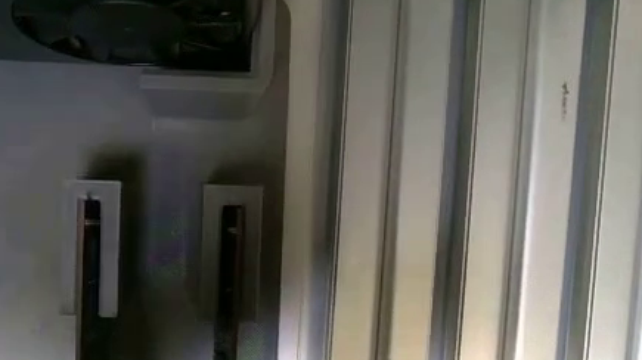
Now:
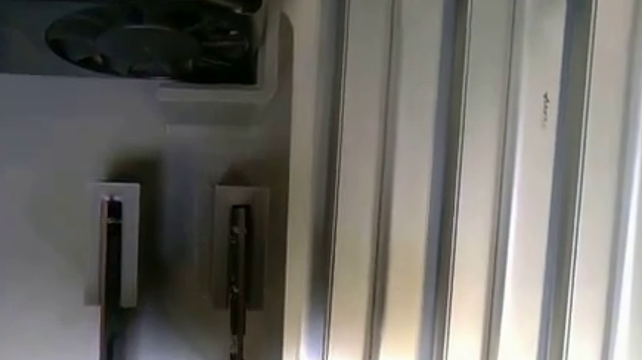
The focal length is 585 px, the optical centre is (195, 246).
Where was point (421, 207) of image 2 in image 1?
[429, 209]
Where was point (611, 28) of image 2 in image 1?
[636, 16]
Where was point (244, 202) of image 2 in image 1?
[235, 203]
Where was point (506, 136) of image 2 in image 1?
[522, 132]
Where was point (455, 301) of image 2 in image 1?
[465, 311]
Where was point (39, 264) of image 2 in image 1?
[12, 270]
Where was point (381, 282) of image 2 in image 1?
[386, 290]
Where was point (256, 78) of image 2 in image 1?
[249, 65]
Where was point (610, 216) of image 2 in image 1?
[633, 219]
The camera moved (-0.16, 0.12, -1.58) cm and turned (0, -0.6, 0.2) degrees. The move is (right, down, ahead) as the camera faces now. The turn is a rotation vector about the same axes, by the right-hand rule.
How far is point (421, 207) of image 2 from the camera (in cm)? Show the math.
Same point in image 1: (429, 209)
Lens distortion: small
With the camera's turn undone = (429, 209) rotated by (0, 0.6, -0.2) degrees = (436, 208)
Shift in x = 436 - 421 = 15 px
Pixels from centre = 436 - 195 = 241 px
Depth = (focal length × move right - pixels from centre × move ahead) / shift = (585 × (-0.16) - 241 × (-1.58)) / 15 = (-93.6 - (-380.78)) / 15 = 287.18 / 15 = 19.1 cm
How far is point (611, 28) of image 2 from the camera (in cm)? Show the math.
Same point in image 1: (636, 16)
Lens distortion: small
With the camera's turn undone = (636, 16) rotated by (0, 0.6, -0.2) degrees = (645, 13)
Shift in x = 645 - 611 = 34 px
Pixels from centre = 645 - 195 = 450 px
Depth = (focal length × move right - pixels from centre × move ahead) / shift = (585 × (-0.16) - 450 × (-1.58)) / 34 = (-93.6 - (-711)) / 34 = 617.4 / 34 = 18.2 cm
